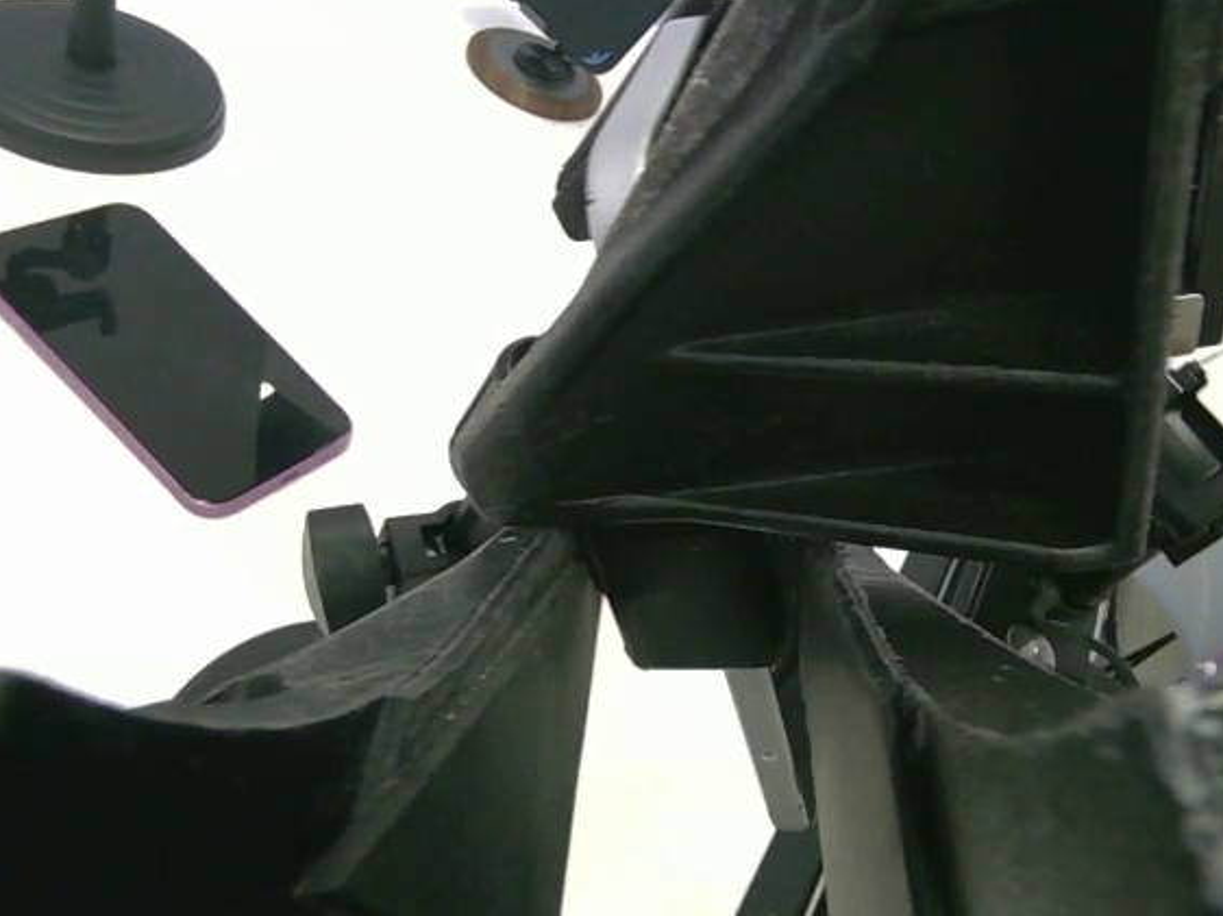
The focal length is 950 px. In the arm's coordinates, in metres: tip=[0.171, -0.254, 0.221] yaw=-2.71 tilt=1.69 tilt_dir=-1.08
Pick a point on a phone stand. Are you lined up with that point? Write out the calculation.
Phone stand: pixel (75, 83)
Going straight down, the gripper lands: below the image
Error right in the image ~ -0.230 m
Error up in the image ~ 0.302 m
Image right, in the arm's axes = (cos(yaw), sin(yaw)) = (cos(-2.71), sin(-2.71)) = (-0.908, -0.418)
Image up, in the arm's axes = (-sin(yaw), cos(yaw)) = (0.418, -0.908)
Move = error right * image right + error up * image up = -0.230 * (-0.908, -0.418) + 0.302 * (0.418, -0.908) = (0.335, -0.178) m
Goal = tip + move = (0.171, -0.254) + (0.335, -0.178) = (0.506, -0.432) m
Length of the move = sqrt(0.335**2 + (-0.178)**2) = 0.379 m
Lined up (within 0.02 m)? 0.379 >= 0.02, so no
